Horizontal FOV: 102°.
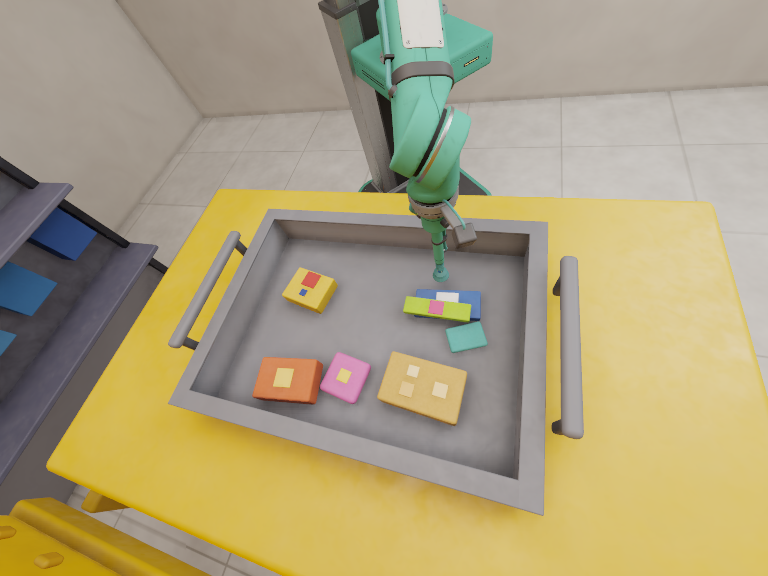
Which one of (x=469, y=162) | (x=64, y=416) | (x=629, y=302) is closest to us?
(x=629, y=302)

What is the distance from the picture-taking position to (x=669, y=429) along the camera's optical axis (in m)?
0.48

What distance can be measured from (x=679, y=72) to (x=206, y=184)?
2.99 m

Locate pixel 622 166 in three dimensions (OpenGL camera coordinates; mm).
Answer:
(1222, 623, -1596)

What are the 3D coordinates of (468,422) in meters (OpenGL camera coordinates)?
(0.144, -0.229, -0.530)

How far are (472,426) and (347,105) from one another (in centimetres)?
244.5

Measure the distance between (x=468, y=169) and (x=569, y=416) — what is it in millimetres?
1664

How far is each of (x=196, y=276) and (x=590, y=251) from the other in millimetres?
958

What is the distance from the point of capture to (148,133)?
2.35 meters

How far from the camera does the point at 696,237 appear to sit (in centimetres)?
61.2

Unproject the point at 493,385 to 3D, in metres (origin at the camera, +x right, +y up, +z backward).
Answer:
(0.193, -0.172, -0.549)

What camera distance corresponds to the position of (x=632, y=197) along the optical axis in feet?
4.92

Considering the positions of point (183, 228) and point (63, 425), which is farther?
point (183, 228)

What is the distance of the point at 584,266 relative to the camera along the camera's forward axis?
631 millimetres

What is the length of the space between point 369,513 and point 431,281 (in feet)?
1.43

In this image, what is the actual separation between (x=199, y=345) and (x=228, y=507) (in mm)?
298

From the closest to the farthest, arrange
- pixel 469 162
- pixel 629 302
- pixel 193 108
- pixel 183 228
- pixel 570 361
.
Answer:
pixel 570 361 < pixel 629 302 < pixel 469 162 < pixel 183 228 < pixel 193 108

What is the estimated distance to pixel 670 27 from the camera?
154.2 centimetres

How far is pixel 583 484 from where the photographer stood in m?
0.47

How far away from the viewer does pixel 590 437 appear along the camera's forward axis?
1.622 ft

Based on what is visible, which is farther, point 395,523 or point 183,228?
point 183,228

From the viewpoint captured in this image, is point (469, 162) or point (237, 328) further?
point (469, 162)

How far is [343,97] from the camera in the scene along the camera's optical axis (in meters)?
2.28
